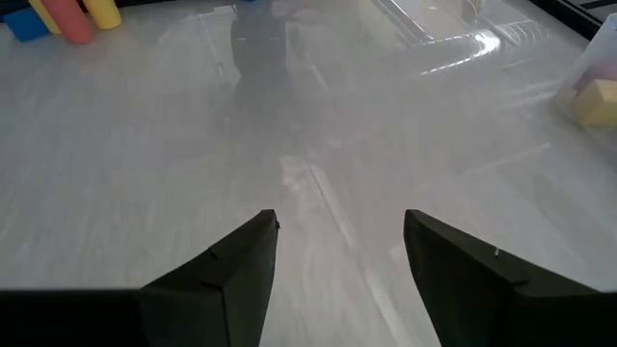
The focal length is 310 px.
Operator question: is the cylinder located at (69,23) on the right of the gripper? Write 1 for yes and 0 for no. 0
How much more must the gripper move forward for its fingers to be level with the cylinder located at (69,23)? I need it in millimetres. around 265 mm
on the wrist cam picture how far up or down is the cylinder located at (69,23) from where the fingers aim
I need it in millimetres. up 88 mm
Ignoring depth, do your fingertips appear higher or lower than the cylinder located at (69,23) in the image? lower
